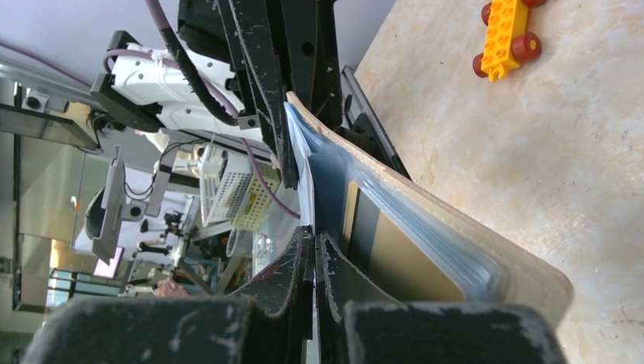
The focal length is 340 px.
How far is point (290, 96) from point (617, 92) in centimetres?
26.1

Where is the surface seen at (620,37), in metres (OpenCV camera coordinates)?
(0.241, -0.116, 0.269)

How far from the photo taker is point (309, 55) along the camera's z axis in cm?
20.1

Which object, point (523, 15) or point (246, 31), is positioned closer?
point (246, 31)

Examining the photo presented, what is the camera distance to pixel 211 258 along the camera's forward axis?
319.3 cm

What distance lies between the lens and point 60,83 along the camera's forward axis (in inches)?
27.45

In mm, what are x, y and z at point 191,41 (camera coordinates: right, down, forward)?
(-111, -119, 286)

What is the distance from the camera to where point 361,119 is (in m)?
0.616

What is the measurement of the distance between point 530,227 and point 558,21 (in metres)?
0.203

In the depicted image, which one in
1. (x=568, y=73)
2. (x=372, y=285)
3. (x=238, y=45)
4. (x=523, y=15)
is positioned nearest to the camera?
(x=372, y=285)

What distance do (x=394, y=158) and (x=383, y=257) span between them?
15.64 inches

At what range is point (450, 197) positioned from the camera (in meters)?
0.383

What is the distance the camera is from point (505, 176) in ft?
1.071

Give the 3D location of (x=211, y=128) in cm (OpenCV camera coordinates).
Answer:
(-16.8, -8.0, 50.9)

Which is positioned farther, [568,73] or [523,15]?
[523,15]

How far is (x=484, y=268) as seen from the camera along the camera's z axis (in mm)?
75

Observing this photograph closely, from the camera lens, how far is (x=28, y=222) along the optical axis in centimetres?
385.2

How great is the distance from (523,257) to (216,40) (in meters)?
0.287

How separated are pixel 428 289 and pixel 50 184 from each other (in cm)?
478.3

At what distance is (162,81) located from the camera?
1.304ft

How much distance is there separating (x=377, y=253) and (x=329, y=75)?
0.145 m

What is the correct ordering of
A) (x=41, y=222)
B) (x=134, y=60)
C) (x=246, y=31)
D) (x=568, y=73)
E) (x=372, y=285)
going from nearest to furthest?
(x=372, y=285) < (x=246, y=31) < (x=568, y=73) < (x=134, y=60) < (x=41, y=222)

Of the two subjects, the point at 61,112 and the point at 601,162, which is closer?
the point at 601,162
